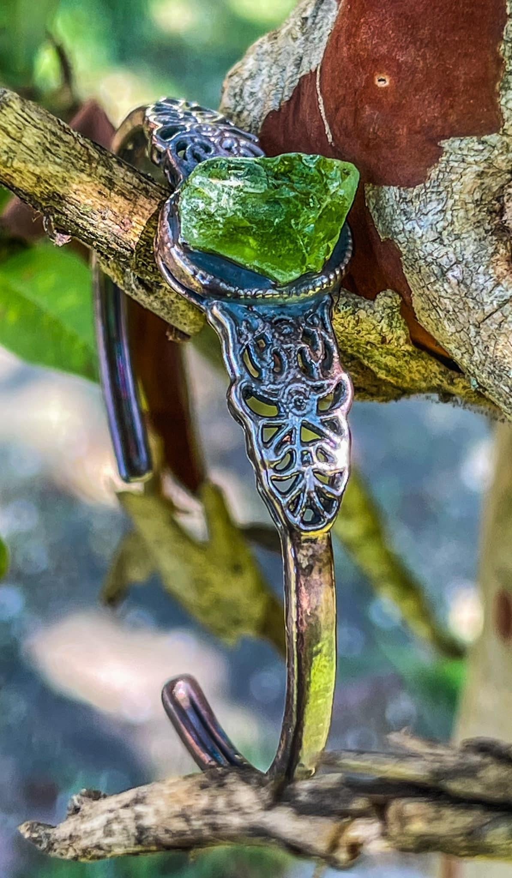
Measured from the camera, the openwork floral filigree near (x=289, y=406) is 10.9 centimeters away.
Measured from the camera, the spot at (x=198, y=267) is 11.0 centimeters away.
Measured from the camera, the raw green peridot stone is 11.3 centimeters away.
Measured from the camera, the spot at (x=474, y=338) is 11.2 centimeters away.
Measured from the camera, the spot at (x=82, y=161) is 11.6 centimeters away.
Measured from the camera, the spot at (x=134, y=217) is 11.7 centimeters away.
